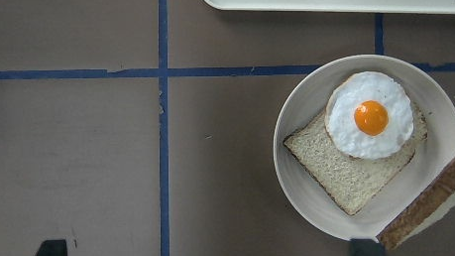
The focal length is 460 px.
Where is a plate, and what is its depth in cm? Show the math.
Position in the image: (307, 99)
Endpoints: (293, 204), (425, 73)
Apparent size = √((425 - 293)² + (204 - 73)²) = 186 px
Real size ≈ 19.6 cm
Distance from the camera = focal length · real size / apparent size = 460 · 19.6 / 186 = 48.5 cm
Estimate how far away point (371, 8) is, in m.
0.501
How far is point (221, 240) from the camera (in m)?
0.520
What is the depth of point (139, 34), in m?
0.523
